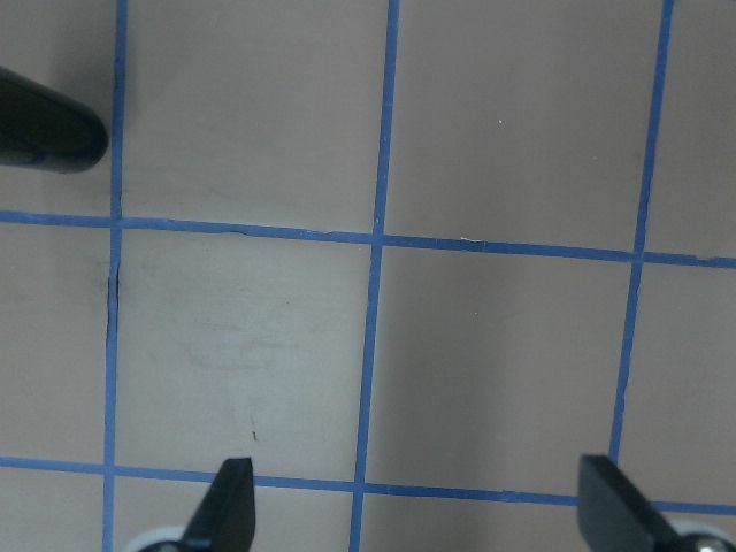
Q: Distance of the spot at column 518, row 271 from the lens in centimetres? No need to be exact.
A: About 49 cm
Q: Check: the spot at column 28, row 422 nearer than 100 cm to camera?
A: Yes
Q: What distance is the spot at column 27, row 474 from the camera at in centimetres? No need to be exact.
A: About 51 cm
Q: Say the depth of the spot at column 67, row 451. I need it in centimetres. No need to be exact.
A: About 51 cm
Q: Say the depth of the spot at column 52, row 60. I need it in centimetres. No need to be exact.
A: About 47 cm
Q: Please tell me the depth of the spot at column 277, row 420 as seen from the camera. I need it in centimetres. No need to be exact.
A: About 50 cm
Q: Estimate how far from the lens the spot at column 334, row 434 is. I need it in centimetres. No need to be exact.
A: About 51 cm
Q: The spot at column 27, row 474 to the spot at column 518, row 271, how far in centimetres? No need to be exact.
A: About 51 cm
